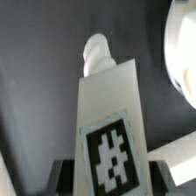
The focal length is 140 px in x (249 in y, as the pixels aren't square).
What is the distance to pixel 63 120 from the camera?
0.641 feet

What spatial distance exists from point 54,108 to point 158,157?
0.522 feet

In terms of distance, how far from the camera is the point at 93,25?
0.578 ft

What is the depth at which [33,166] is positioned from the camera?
205 millimetres

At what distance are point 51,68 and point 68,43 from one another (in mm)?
30

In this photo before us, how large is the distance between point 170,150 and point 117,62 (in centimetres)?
11.5

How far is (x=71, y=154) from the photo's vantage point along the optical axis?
206mm

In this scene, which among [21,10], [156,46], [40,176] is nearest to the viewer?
[21,10]

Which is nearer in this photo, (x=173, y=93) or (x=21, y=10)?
(x=21, y=10)

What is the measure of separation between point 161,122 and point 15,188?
0.228 m

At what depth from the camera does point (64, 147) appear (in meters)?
0.203

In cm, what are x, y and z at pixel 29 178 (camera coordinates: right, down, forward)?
(-10.5, 6.9, 20.8)

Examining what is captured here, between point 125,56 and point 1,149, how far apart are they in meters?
0.189

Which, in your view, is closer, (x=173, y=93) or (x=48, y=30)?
(x=48, y=30)

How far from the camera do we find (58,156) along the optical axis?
0.673ft

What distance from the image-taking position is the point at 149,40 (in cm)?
18.6

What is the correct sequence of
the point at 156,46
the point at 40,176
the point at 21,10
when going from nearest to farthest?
the point at 21,10
the point at 156,46
the point at 40,176

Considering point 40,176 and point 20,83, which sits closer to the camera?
point 20,83

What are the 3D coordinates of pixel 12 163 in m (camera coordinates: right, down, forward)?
(-0.126, 0.055, 0.201)

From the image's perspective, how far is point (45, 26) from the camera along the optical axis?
0.562ft

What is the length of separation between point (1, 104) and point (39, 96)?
49mm

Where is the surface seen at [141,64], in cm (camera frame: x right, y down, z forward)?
(5.8, -2.5, 19.1)

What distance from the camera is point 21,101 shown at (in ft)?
0.609
